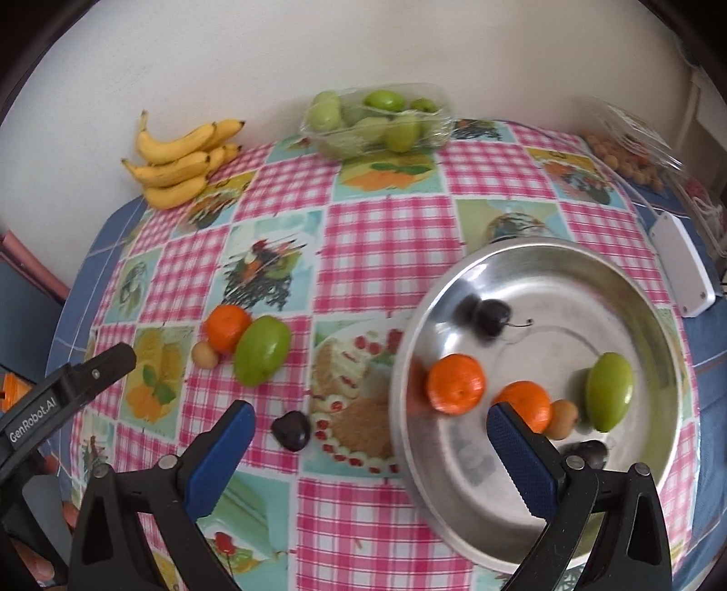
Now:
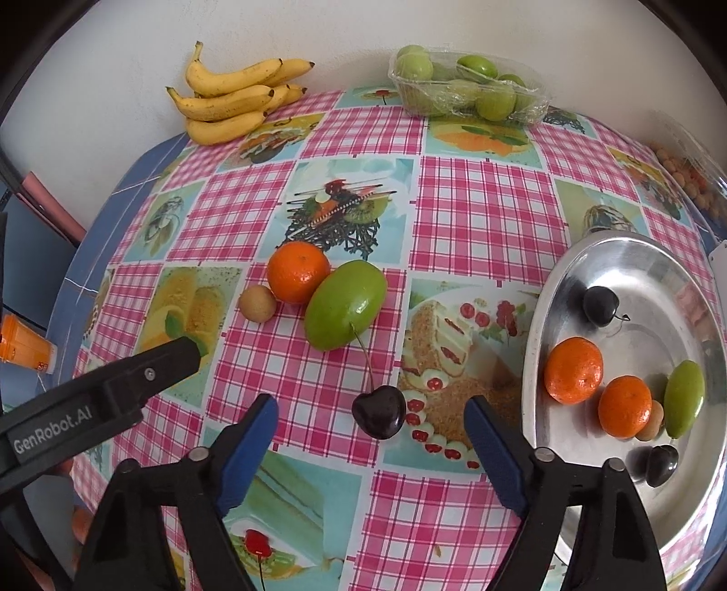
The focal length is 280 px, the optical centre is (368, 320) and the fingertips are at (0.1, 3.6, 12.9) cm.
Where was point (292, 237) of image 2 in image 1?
[228, 297]
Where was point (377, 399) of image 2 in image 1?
[285, 421]
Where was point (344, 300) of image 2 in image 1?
[255, 348]
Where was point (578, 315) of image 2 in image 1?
[470, 330]
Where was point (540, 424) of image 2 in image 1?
[421, 434]
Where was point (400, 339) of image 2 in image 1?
[308, 373]
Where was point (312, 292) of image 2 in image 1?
[236, 344]
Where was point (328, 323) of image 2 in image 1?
[247, 367]
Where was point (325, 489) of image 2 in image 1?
[265, 495]
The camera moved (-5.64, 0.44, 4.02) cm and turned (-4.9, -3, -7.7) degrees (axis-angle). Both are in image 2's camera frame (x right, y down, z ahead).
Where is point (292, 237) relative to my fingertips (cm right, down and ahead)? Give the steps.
Same point in image 1: (228, 297)
Lens distortion: too large to triangulate
Estimated depth: about 20.8 cm
Right of the camera: about -6.0 cm
Down from the camera: about -6.5 cm
Offset = (right, down, depth) - fingertips = (-6.0, -6.5, 20.8) - (0.1, 3.6, 12.9) = (-6.1, -10.1, 7.9) cm
Between the fingers? no
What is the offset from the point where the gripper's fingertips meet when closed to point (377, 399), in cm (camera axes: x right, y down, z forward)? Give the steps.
Same point in image 1: (285, 421)
Lens distortion: too large to triangulate
Estimated depth: about 13.4 cm
Right of the camera = (x - centre x) * depth / focal length = (377 - 368) * 13.4 / 280 = 0.4 cm
Down from the camera = (y - centre y) * depth / focal length = (399 - 320) * 13.4 / 280 = 3.8 cm
Offset = (right, down, depth) - fingertips = (0.4, 3.8, 13.4) - (0.1, 3.6, 12.9) = (0.3, 0.2, 0.5) cm
Between the fingers? yes
